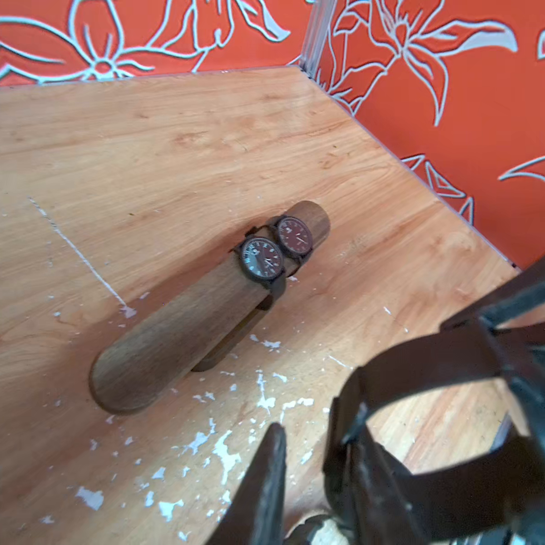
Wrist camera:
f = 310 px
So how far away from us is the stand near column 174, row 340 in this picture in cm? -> 22.0
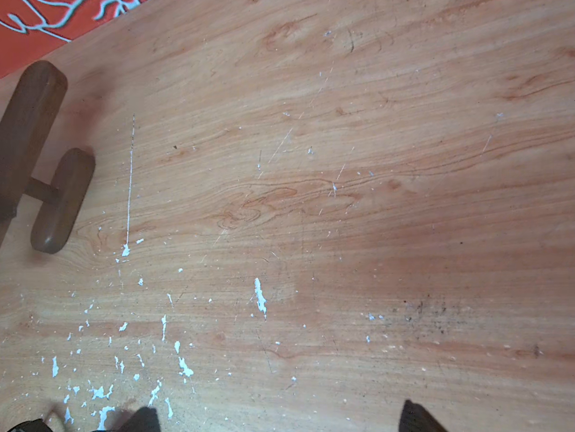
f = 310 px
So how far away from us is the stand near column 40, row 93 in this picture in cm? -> 31.6
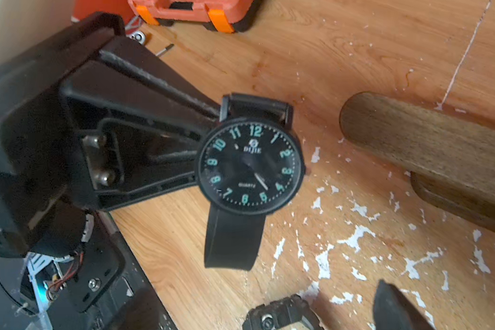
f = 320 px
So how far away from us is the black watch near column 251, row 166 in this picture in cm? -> 10.7
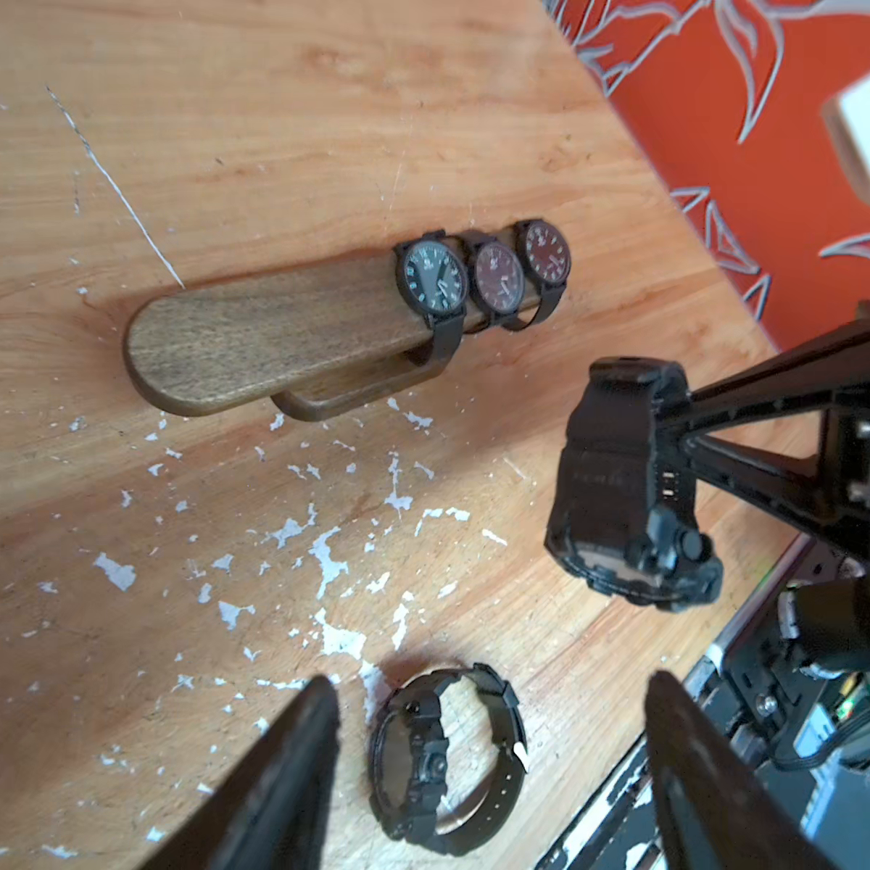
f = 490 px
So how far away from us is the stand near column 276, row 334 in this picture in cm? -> 22.3
